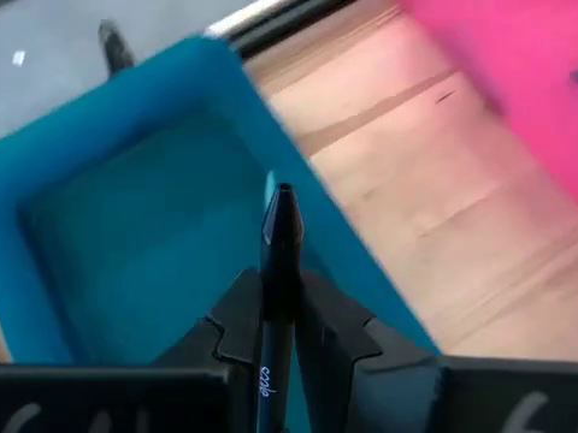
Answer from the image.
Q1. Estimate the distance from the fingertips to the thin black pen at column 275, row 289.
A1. 1.7 centimetres

